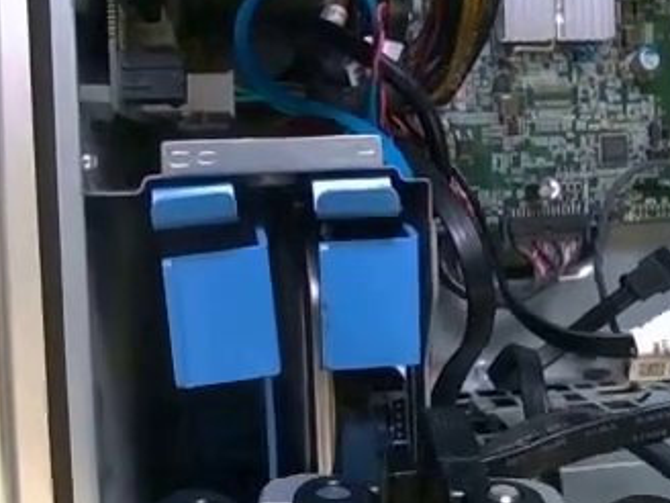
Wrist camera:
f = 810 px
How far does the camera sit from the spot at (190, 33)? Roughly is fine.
Roughly 22 cm from the viewpoint.
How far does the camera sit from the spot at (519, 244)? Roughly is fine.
Roughly 30 cm from the viewpoint.
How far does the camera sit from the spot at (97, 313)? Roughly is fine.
Roughly 15 cm from the viewpoint.
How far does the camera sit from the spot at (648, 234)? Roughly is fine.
Roughly 32 cm from the viewpoint.
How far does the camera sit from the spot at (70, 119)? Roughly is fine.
Roughly 14 cm from the viewpoint.
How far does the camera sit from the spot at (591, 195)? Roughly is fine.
Roughly 31 cm from the viewpoint.
